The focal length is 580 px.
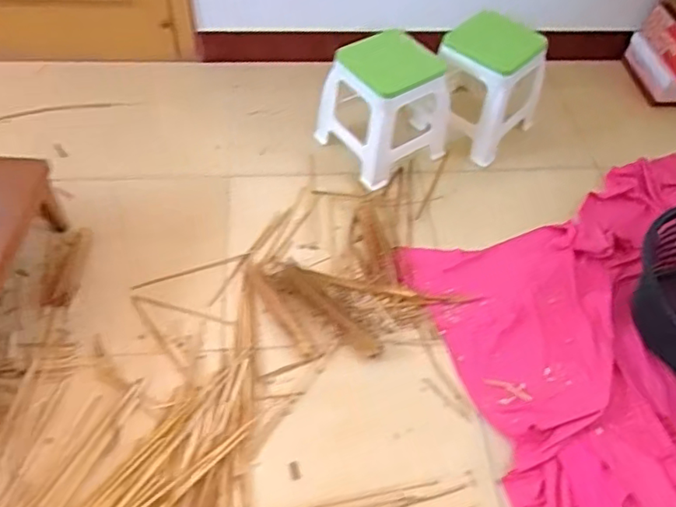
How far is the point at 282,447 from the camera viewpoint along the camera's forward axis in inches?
50.13

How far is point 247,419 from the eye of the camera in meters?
1.307

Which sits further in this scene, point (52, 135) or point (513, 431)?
point (52, 135)

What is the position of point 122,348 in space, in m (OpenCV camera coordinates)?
(-0.524, 0.232, 1.412)

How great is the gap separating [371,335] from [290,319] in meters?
0.208

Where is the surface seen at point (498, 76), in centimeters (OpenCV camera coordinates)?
(45.8, -50.6, 166.1)

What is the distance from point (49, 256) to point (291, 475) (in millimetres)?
890

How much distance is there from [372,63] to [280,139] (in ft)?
1.276

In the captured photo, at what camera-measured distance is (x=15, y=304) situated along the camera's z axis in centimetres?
149.8

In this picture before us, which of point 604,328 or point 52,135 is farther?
point 52,135

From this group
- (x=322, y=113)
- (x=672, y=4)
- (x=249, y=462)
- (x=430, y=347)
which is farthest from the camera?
(x=672, y=4)

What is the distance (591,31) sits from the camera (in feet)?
6.914

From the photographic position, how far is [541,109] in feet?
6.585

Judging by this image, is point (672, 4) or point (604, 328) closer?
point (604, 328)

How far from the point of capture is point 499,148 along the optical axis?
6.178 feet

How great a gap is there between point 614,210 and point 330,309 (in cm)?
91.1

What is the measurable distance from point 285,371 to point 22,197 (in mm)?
731

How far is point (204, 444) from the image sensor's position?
1.264 metres

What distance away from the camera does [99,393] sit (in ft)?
4.382

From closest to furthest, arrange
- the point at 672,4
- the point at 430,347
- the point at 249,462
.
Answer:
the point at 249,462, the point at 430,347, the point at 672,4

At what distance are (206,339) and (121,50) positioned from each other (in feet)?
4.427

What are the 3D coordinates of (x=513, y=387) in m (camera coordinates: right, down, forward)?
(0.417, 0.320, 1.385)

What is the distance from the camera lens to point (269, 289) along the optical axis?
152.5 cm
